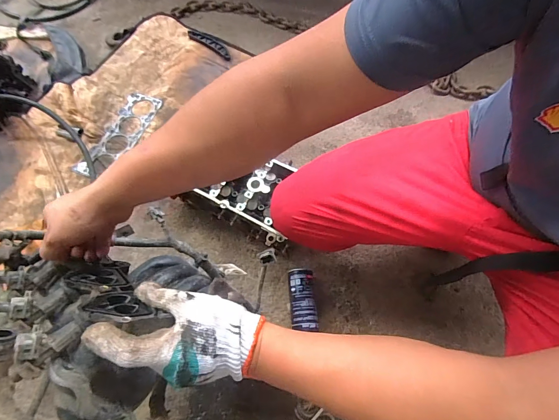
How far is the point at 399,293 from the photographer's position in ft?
2.48

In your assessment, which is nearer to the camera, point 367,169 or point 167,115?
point 367,169

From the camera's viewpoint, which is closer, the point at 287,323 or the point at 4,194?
the point at 287,323

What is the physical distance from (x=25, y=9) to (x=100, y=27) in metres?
0.40

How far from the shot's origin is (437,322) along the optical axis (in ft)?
2.40

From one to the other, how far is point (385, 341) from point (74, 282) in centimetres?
33.6

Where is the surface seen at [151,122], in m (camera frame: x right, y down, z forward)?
(-0.408, -0.280, 1.013)

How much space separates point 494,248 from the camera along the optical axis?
15.51 inches

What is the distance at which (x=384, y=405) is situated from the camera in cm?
26.9

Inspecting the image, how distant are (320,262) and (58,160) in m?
0.84

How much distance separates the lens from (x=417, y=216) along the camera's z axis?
45.8cm

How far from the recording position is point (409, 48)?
8.67 inches

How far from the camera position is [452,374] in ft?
0.87

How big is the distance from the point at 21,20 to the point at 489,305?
1.95m

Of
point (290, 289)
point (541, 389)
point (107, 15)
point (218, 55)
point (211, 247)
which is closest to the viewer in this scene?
point (541, 389)

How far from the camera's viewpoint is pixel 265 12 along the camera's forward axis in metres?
1.21

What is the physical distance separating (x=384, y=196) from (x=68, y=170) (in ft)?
3.01

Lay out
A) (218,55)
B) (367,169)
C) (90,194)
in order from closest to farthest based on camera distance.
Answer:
(90,194), (367,169), (218,55)

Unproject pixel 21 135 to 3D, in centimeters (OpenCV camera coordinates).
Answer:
(-82.4, -23.6, 101.5)

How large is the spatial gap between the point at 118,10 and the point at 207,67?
0.57 metres

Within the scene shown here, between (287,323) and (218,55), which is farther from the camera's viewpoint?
(218,55)

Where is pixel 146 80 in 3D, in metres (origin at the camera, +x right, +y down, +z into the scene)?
(-0.454, -0.443, 1.084)

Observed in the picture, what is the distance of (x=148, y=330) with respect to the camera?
0.30 m
